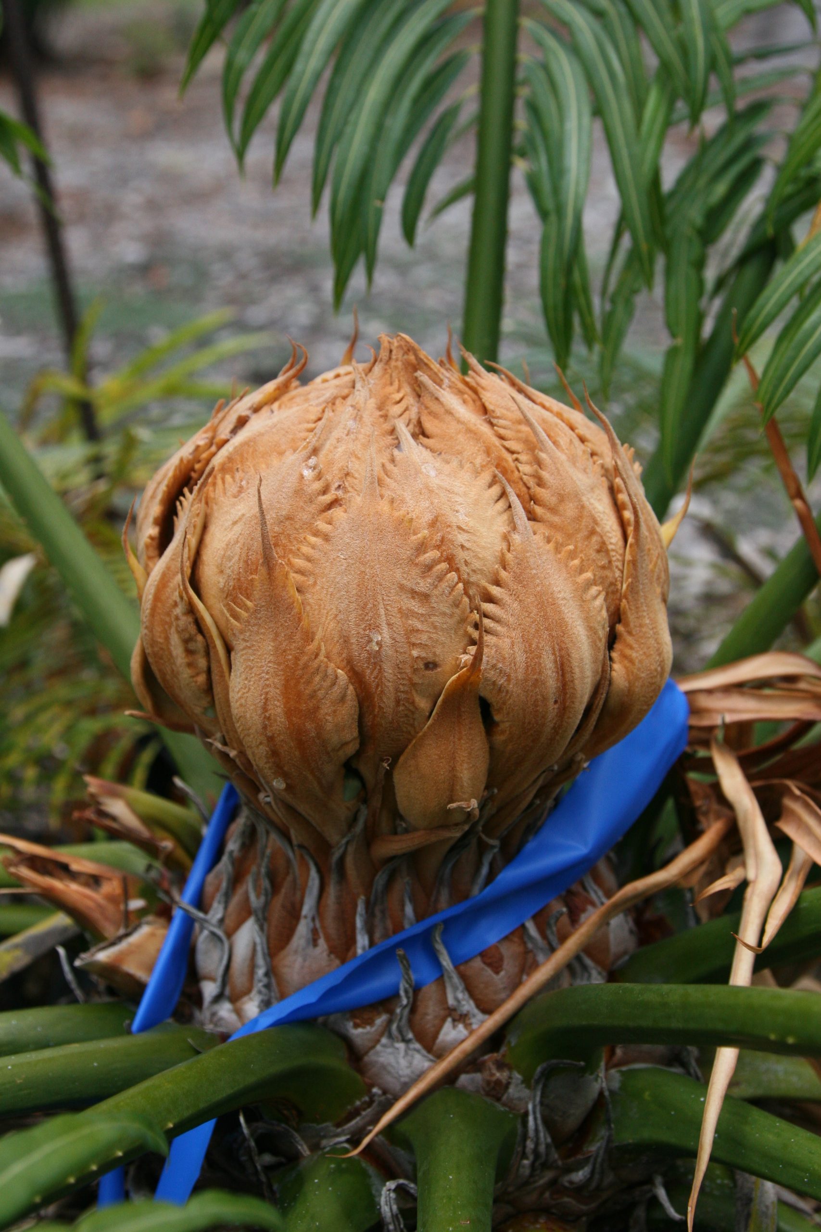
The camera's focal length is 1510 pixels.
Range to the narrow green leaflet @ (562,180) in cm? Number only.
88.2
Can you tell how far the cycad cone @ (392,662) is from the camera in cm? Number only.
58.8
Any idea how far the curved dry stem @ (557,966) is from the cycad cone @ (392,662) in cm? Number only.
16.2
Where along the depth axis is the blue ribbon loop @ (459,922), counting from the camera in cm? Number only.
66.7
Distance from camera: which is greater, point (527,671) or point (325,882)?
point (325,882)
